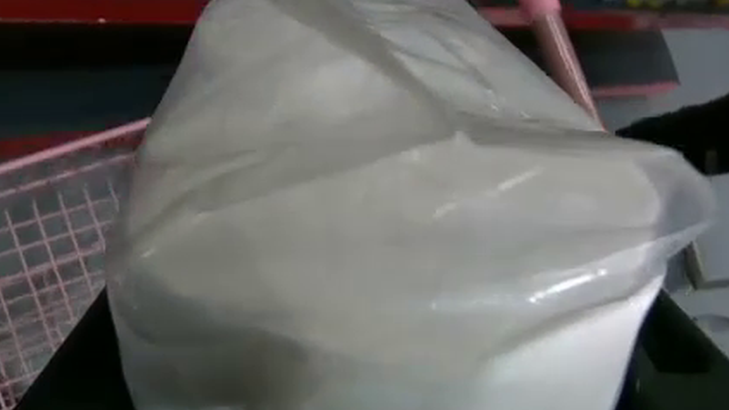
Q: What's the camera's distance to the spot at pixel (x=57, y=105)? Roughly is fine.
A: In this image, the depth of the spot at pixel (x=57, y=105) is roughly 1.0 meters.
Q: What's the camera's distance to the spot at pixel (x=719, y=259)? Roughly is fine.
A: In this image, the depth of the spot at pixel (x=719, y=259) is roughly 2.2 meters.
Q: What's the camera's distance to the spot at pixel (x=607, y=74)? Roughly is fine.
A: In this image, the depth of the spot at pixel (x=607, y=74) is roughly 1.9 meters.
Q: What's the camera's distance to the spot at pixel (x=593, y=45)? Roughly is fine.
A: In this image, the depth of the spot at pixel (x=593, y=45) is roughly 1.9 meters.
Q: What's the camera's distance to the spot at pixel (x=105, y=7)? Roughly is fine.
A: In this image, the depth of the spot at pixel (x=105, y=7) is roughly 0.7 meters.
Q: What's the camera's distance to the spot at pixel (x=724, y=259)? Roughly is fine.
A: In this image, the depth of the spot at pixel (x=724, y=259) is roughly 2.3 meters.
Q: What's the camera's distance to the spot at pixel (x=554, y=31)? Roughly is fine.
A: From where the picture was taken, the spot at pixel (x=554, y=31) is about 0.5 meters away.
